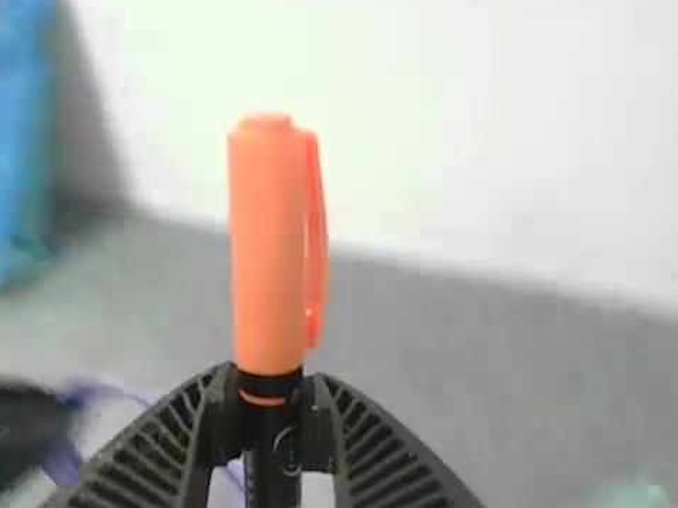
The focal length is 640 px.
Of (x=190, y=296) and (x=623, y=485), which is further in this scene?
(x=190, y=296)

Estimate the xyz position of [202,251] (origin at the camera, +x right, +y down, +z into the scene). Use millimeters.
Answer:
(-141, -3, 660)

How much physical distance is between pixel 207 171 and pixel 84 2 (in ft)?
0.599

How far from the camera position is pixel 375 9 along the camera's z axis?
1.589 feet

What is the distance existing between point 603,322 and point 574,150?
14.0 cm

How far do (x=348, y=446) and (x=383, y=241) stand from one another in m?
0.472

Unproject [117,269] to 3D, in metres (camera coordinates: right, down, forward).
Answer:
(-0.226, 0.016, 0.648)

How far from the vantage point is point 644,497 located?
38.0 cm

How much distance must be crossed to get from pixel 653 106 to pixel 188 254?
43.7 centimetres

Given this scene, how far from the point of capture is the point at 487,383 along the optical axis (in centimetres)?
46.7

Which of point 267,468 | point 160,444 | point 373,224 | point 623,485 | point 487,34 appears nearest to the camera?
point 160,444

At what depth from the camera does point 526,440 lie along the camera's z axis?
0.422 meters

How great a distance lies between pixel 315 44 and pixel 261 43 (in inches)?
1.94

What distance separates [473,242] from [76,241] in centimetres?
43.6

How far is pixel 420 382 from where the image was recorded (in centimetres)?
47.4

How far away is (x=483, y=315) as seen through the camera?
532 millimetres

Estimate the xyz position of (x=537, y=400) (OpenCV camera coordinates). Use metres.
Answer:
(0.139, 0.103, 0.450)

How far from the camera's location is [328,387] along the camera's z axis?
128mm

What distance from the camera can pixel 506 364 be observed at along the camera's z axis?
0.482 m

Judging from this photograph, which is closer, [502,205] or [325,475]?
[325,475]

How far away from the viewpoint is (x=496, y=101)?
481mm

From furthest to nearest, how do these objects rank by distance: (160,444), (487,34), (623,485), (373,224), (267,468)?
1. (373,224)
2. (487,34)
3. (623,485)
4. (267,468)
5. (160,444)

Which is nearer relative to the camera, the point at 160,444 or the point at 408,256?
the point at 160,444
